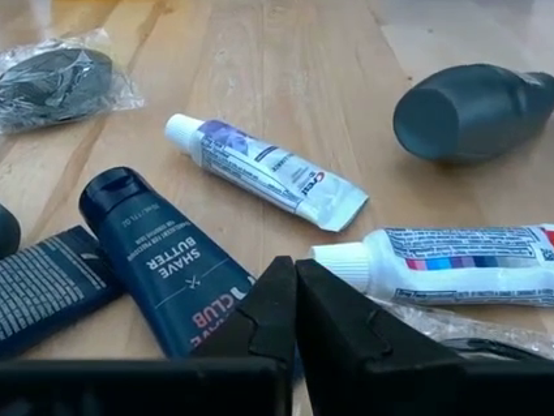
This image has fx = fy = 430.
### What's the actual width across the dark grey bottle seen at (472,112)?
4.3 centimetres

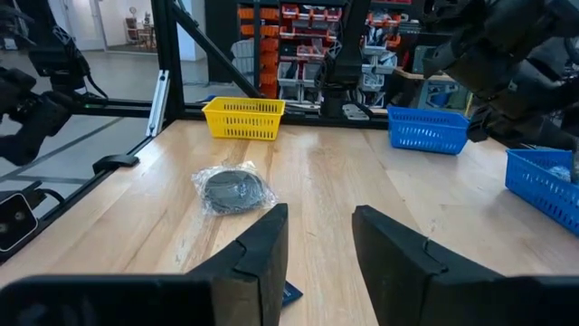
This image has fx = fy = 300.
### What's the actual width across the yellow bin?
14.2 centimetres

